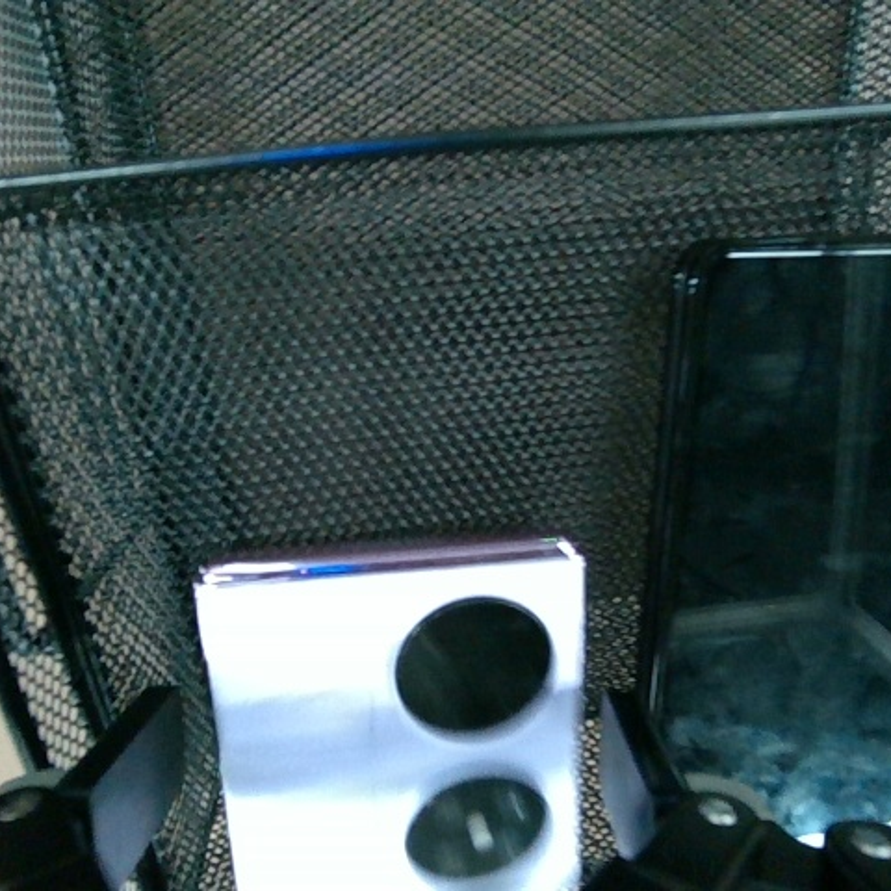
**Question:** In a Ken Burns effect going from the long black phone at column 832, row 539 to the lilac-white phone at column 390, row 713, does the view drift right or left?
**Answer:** left

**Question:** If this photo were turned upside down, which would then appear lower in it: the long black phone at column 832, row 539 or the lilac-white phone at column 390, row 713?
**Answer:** the long black phone

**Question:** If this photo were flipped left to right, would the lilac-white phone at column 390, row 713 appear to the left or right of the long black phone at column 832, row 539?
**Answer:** right

